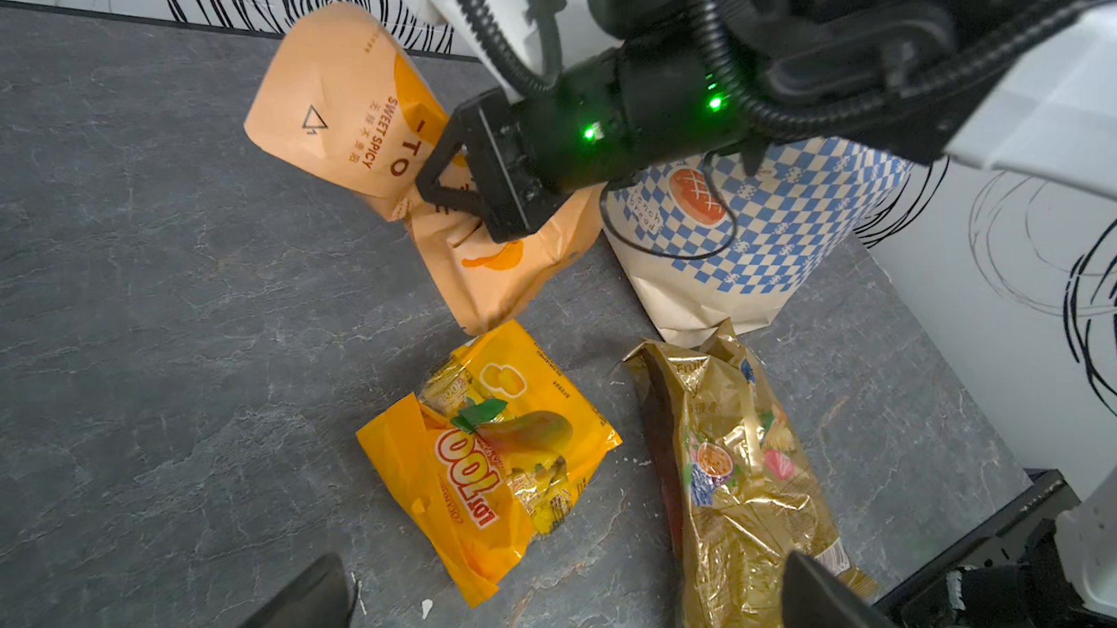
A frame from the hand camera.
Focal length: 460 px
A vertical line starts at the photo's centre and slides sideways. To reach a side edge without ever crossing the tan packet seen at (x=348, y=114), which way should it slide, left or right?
right
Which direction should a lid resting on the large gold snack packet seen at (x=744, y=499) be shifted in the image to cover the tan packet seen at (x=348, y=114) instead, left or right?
left
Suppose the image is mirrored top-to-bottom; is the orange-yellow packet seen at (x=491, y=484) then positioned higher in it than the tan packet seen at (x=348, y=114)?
yes
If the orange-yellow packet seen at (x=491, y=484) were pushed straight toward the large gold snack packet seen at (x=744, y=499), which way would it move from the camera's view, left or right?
right
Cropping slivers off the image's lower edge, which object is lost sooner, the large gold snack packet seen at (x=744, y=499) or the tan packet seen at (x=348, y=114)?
the large gold snack packet
